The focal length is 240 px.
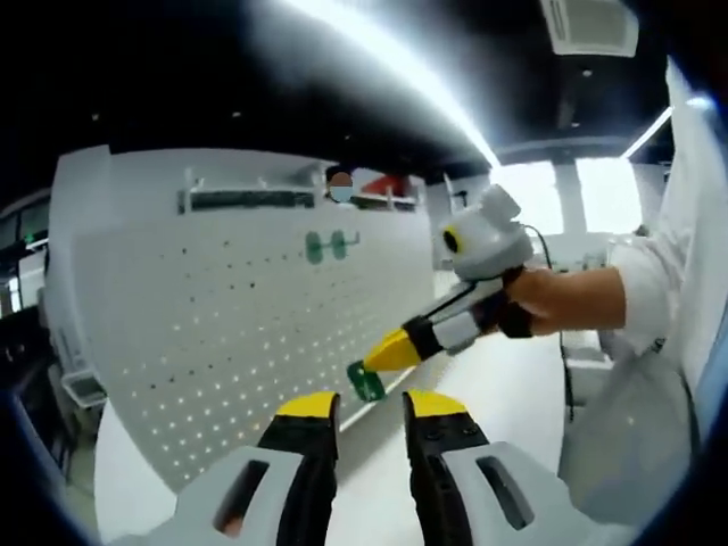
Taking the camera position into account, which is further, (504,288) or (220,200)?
(220,200)

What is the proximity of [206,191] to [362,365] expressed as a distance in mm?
2275

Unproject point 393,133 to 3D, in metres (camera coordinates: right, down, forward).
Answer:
(0.382, -2.272, 3.285)

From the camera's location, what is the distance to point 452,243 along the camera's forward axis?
0.21 meters

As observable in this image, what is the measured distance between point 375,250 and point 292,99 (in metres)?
2.65

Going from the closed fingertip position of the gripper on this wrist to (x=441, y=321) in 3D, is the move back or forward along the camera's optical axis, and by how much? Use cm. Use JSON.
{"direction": "forward", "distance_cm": 5.1}

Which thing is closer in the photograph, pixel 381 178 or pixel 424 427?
pixel 424 427

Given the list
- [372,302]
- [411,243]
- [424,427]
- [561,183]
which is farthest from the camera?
[561,183]

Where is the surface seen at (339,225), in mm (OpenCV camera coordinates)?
(-46, -86, 381)

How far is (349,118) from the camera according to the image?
2.72 m

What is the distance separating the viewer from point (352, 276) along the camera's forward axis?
40.3cm

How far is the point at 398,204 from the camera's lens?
4.22 metres

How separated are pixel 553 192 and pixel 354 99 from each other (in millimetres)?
4178

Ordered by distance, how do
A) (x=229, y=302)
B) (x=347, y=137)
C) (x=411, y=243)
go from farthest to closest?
(x=347, y=137)
(x=411, y=243)
(x=229, y=302)

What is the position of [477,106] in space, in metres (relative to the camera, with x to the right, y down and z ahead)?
(1.516, -2.412, 2.491)

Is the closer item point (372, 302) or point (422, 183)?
point (372, 302)

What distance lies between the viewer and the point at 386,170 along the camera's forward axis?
4289mm

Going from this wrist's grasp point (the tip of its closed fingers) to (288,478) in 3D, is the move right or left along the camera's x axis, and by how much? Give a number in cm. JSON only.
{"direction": "left", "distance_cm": 1.9}

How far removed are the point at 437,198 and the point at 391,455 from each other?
4.96m

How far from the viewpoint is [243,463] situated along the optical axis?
4.6cm

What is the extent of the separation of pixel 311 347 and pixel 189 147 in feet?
9.82

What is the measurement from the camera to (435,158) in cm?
432.6

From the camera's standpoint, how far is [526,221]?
4131 millimetres

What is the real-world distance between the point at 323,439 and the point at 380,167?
15.191 feet

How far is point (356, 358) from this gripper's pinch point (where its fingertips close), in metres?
0.30

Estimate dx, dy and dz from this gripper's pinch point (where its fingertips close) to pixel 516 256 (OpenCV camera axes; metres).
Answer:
(0.128, -0.070, 0.052)

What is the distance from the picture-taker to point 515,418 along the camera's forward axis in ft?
1.01
